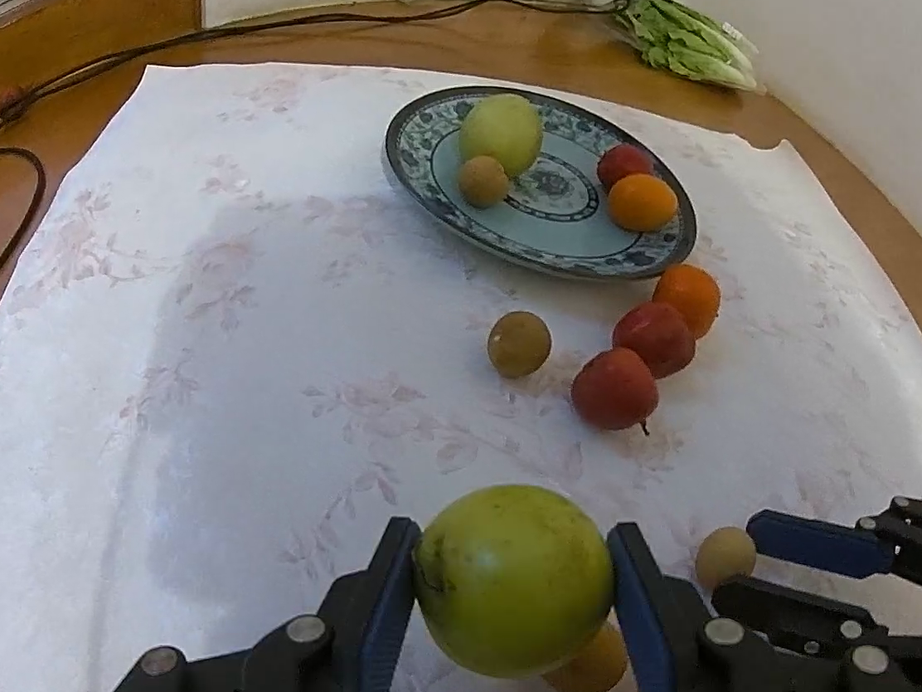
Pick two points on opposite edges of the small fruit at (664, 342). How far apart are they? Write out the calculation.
Actual size: about 3.3 cm
Edge pixels: (627, 313), (690, 362)
Size in pixels = sqrt((690 - 627)^2 + (362 - 313)^2) = 80 px
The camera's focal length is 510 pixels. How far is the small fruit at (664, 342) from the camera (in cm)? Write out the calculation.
Distance = focal length * actual size / size in pixels = 510 * 3.3 / 80 = 21.0 cm
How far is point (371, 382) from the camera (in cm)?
17.7
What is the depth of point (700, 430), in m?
0.210
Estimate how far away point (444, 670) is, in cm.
13.5
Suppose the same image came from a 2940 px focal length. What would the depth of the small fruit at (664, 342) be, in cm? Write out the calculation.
Distance = focal length * actual size / size in pixels = 2940 * 3.3 / 80 = 121.3 cm
